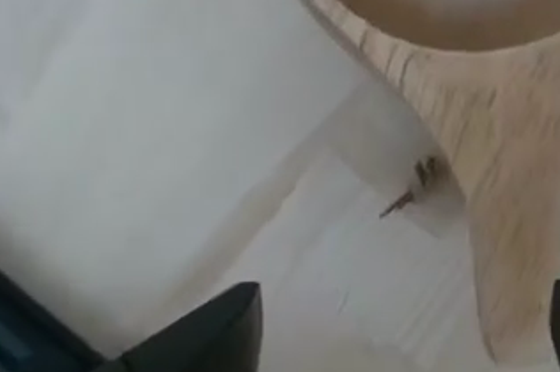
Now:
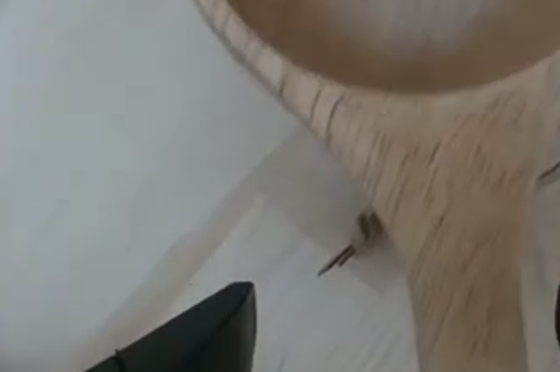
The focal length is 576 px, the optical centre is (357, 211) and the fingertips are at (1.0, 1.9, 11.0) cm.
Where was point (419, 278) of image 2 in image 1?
[476, 208]
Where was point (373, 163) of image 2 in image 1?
[438, 109]
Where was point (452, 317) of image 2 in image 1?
[504, 245]
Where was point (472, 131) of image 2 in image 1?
[523, 82]
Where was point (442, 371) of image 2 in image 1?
[494, 287]
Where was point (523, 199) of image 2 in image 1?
out of view
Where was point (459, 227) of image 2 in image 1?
[512, 162]
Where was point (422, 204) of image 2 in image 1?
[481, 143]
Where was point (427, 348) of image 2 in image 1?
[482, 268]
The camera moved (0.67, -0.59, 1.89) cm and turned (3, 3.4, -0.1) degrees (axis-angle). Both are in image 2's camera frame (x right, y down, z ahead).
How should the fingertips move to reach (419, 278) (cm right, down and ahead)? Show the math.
In image 1: (476, 208)
Lens distortion: small
With the camera's turn undone = (476, 208) rotated by (-3, -3.4, 0.1) degrees = (441, 238)
Disparity in y = 238 - 278 = -40 px
Pixels from centre = 238 - 211 = 27 px
Depth = (focal length * move down - pixels from centre * move ahead) / disparity = (576 * (-0.59) - 27 * 1.89) / (-40) = (-339.84 - 51.03) / (-40) = -390.87 / (-40) = 9.8 cm
Right of the camera = (x - centre x) * depth / focal length = (419 - 357) * 9.8 / 576 = 1.1 cm
Down from the camera = (y - centre y) * depth / focal length = (278 - 211) * 9.8 / 576 = 1.1 cm
From the fingertips = (right, down, depth) - fingertips = (1.1, 1.1, 9.8) - (1.0, 1.9, 11.0) = (0.1, -0.8, -1.2) cm
Between the fingers? maybe
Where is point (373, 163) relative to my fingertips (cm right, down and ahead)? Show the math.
In image 1: (438, 109)
Lens distortion: small
With the camera's turn undone = (438, 109) rotated by (-3, -3.4, 0.1) degrees = (403, 141)
Disparity in x = 403 - 373 = 30 px
Pixels from centre = 403 - 357 = 46 px
Depth = (focal length * move right - pixels from centre * move ahead) / disparity = (576 * 0.67 - 46 * 1.89) / 30 = (385.92 - 86.94) / 30 = 298.98 / 30 = 10.0 cm
Right of the camera = (x - centre x) * depth / focal length = (373 - 357) * 10.0 / 576 = 0.3 cm
Down from the camera = (y - centre y) * depth / focal length = (163 - 211) * 10.0 / 576 = -0.8 cm
From the fingertips = (right, down, depth) - fingertips = (0.3, -0.8, 10.0) - (1.0, 1.9, 11.0) = (-0.7, -2.7, -1.0) cm
Between the fingers? no
